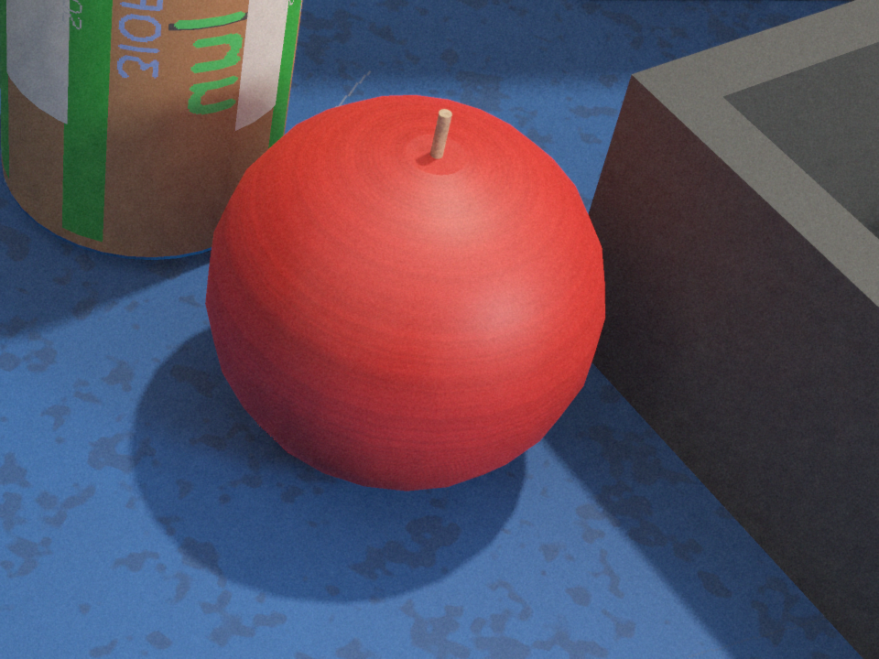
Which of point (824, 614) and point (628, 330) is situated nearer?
point (824, 614)

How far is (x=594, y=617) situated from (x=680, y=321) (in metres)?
0.066

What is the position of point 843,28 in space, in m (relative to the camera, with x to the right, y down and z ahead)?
(0.090, -0.067, 0.390)

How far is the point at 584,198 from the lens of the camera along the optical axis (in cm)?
45.2

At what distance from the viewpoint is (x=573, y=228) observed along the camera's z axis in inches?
13.54

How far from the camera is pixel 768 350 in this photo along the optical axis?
35.8cm

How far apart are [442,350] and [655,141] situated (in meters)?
0.074

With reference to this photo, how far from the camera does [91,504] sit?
0.360 m

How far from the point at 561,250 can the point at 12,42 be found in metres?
0.131

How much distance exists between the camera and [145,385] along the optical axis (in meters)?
0.384

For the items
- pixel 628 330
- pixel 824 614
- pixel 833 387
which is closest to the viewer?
pixel 833 387

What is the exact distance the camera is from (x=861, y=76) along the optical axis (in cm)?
39.5

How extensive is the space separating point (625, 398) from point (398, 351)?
96 millimetres

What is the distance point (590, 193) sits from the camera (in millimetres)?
453

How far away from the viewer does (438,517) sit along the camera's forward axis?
37.3 cm

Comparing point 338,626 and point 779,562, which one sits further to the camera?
point 779,562

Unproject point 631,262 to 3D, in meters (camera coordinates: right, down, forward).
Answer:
(0.042, -0.015, 0.387)

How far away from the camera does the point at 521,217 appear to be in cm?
33.4

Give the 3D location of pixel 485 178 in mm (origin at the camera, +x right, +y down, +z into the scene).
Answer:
(9, -29, 336)

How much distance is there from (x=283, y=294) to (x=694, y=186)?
9.0 cm

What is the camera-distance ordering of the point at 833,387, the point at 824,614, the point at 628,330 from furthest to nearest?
1. the point at 628,330
2. the point at 824,614
3. the point at 833,387

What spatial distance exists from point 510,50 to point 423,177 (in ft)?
0.547

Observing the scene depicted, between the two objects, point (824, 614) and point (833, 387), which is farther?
point (824, 614)
